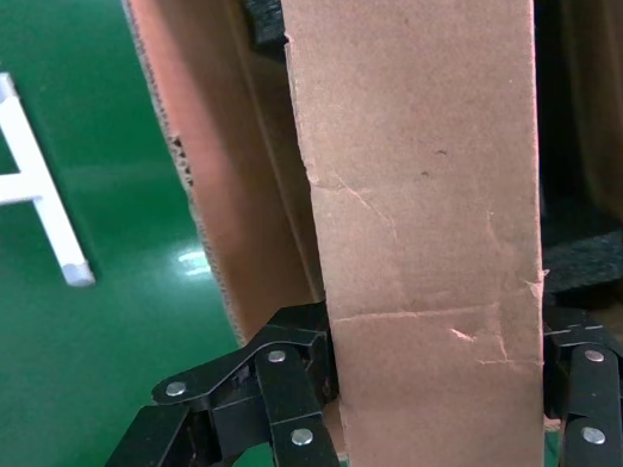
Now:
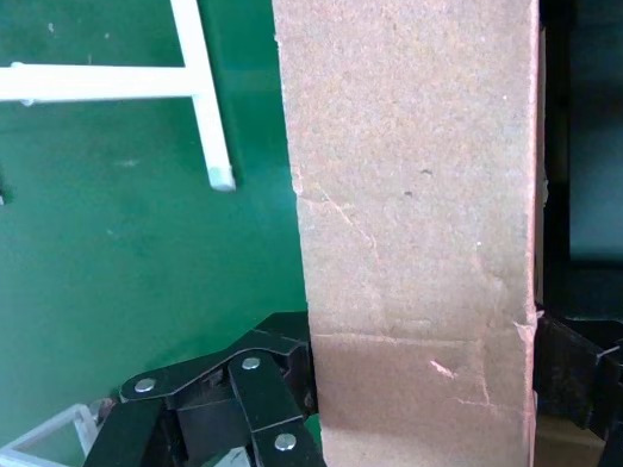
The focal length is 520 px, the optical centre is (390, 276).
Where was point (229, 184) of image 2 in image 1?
[87, 278]
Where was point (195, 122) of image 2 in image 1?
[40, 223]
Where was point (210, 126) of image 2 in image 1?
[57, 225]
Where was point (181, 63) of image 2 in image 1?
[15, 169]
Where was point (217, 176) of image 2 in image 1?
[73, 273]
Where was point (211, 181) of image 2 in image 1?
[67, 278]
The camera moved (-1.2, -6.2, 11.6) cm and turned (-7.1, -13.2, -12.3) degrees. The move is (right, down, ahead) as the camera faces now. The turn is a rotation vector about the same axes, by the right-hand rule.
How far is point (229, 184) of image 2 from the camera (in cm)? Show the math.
Match in image 1: (87, 278)
Lens distortion: small
With the camera's turn undone = (87, 278) rotated by (7.1, 13.2, 12.3) degrees = (240, 169)
Parallax in y = 169 - 184 = -15 px
Pixels from centre = 169 - 276 = -107 px
Depth = (focal length * move down - pixels from centre * move ahead) / parallax = (520 * (-6.2) - (-107) * 11.6) / (-15) = (-3224 - (-1241.2)) / (-15) = -1982.8 / (-15) = 132.2 cm
